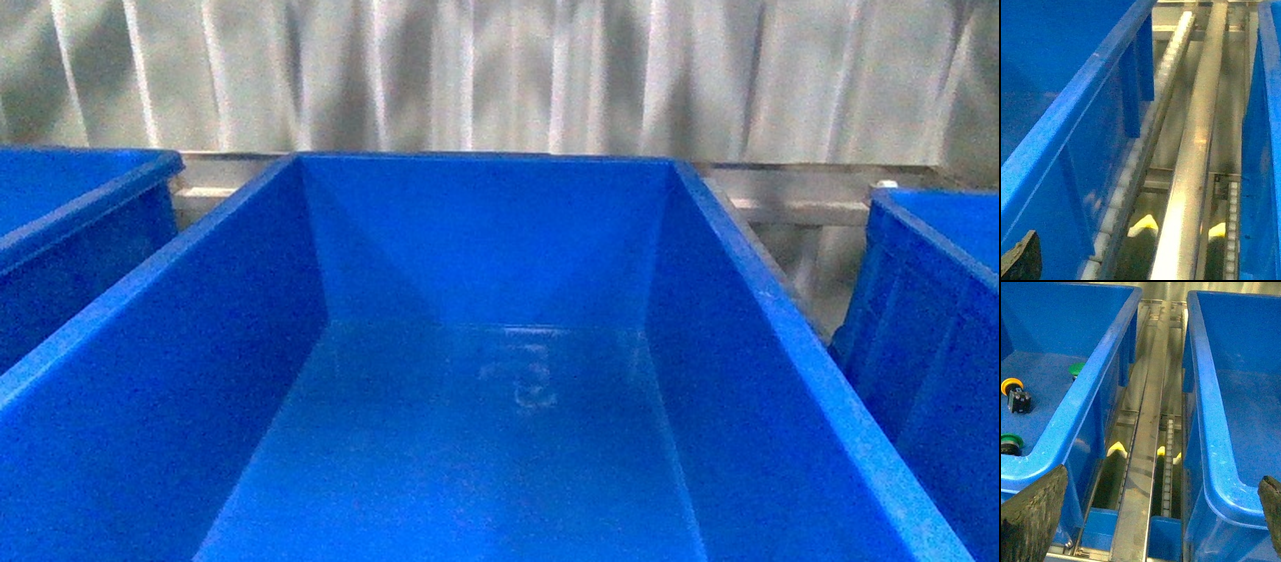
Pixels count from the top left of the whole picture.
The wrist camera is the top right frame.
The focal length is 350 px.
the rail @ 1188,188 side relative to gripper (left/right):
right
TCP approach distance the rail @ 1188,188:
25 centimeters
